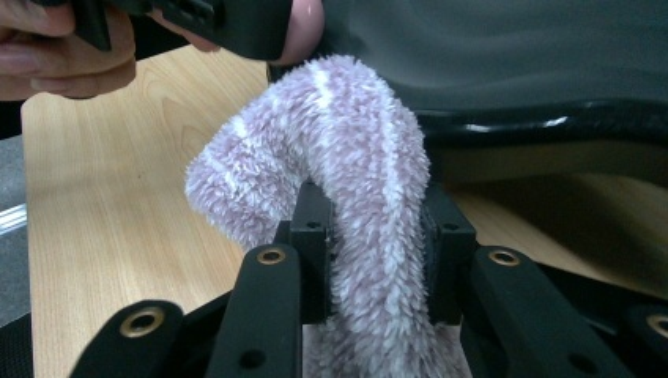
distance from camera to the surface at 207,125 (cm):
29.7
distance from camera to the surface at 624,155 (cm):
10.7
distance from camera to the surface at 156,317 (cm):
5.8
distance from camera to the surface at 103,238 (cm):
22.1
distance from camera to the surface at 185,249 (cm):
21.3
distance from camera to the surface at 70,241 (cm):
22.1
